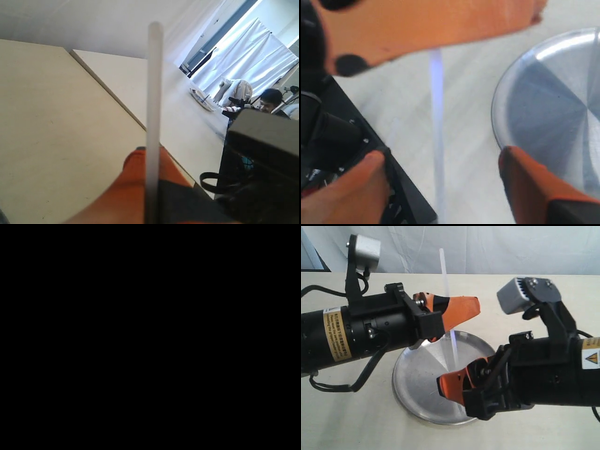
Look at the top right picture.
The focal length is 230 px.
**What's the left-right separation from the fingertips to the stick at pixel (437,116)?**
2.0 cm to the left

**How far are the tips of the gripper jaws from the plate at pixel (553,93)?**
28.0 cm

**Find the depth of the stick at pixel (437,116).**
42.9 cm

